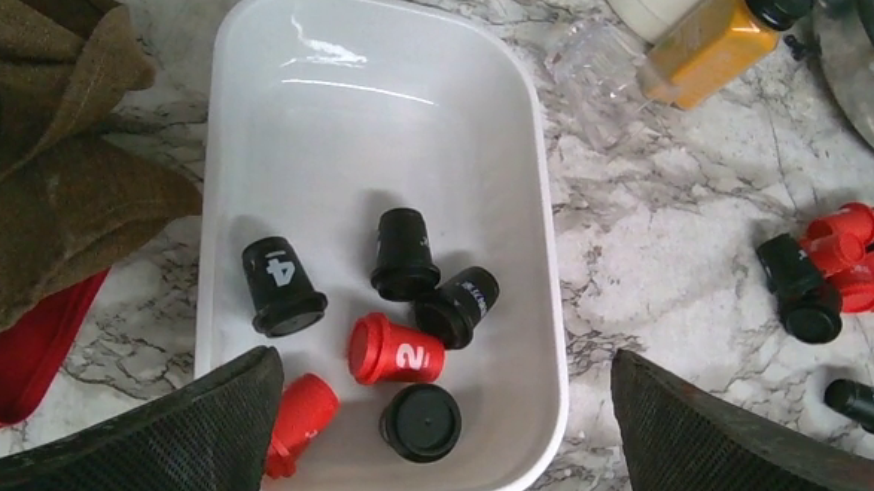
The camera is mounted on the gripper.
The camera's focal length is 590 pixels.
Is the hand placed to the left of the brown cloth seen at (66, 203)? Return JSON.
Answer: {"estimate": false}
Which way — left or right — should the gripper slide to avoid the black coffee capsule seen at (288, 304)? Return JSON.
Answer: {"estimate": "right"}
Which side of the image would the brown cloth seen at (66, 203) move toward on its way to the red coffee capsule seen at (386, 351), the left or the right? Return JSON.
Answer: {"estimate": "right"}
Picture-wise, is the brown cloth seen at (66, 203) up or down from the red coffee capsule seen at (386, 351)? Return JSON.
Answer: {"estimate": "up"}
